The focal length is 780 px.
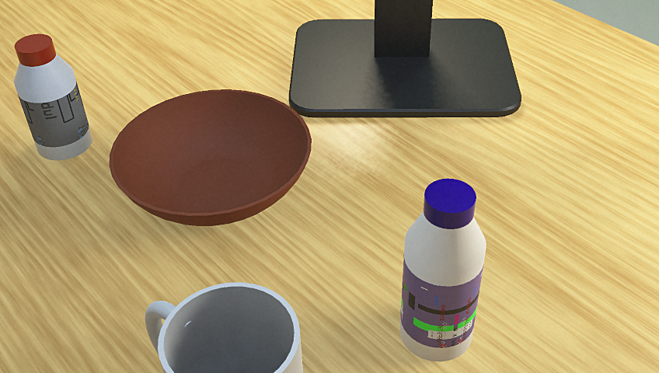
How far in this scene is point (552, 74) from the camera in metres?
0.771

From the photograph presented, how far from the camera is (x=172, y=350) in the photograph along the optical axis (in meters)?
0.431

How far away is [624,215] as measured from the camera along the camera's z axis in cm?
61.9

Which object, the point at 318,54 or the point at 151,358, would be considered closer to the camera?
the point at 151,358

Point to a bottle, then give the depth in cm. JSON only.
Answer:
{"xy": [442, 273], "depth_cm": 46.1}

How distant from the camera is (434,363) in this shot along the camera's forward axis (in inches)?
20.38

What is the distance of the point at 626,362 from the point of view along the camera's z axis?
51.4 cm

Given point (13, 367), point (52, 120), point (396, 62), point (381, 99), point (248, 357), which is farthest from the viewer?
point (396, 62)

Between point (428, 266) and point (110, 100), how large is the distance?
0.421 metres

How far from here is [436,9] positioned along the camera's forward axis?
0.874 metres

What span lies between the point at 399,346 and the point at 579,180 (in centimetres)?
23.2

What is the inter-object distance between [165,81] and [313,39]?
16.0 centimetres

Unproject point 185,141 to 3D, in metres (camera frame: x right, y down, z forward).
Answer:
(-0.127, -0.039, 0.682)

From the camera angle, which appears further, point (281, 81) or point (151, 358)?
point (281, 81)

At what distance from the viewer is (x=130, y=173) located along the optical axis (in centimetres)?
63.4

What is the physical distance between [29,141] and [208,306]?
1.157 ft

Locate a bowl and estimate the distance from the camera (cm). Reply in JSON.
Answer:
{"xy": [210, 156], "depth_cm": 68.0}

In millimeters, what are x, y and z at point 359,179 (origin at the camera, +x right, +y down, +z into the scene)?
(25, -6, 659)

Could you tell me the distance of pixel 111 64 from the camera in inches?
31.66

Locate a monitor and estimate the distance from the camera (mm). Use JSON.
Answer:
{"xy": [402, 66], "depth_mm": 770}
